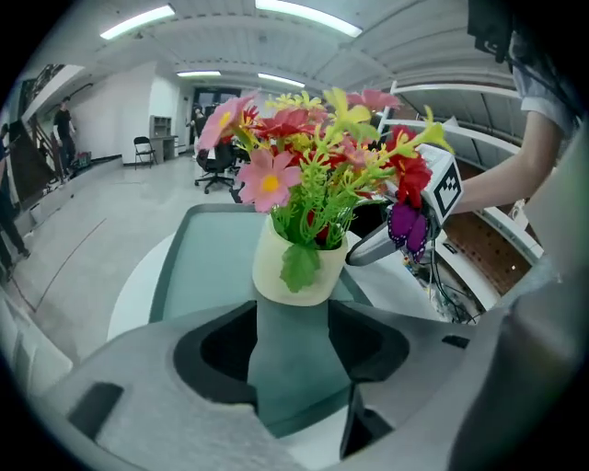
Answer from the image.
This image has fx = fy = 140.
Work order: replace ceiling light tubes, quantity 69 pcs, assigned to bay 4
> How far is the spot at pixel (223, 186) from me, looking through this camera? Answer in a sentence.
Measured from the camera, the spot at pixel (223, 186) is 2059mm away.
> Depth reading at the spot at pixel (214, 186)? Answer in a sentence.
Measured from the camera, the spot at pixel (214, 186) is 2006mm away.
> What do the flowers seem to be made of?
They look artificial, probably made of fabric and plastic.
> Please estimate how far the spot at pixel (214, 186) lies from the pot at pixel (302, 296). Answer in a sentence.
The straight-line distance between the spot at pixel (214, 186) and the pot at pixel (302, 296) is 2424mm.
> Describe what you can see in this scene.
A pot of colourful flowers stands at a greenish-grey tray on a white table, with gripper jaws in the foreground. A second device with a black-and-white square marker is beside the flowers, and a person's arm reaches in from the right. Behind is a large bright room with chairs, a few people and long ceiling lights.
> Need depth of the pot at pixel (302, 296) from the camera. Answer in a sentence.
The pot at pixel (302, 296) sits 140mm from the camera.
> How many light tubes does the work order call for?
69 pcs
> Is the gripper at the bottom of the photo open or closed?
It's open.
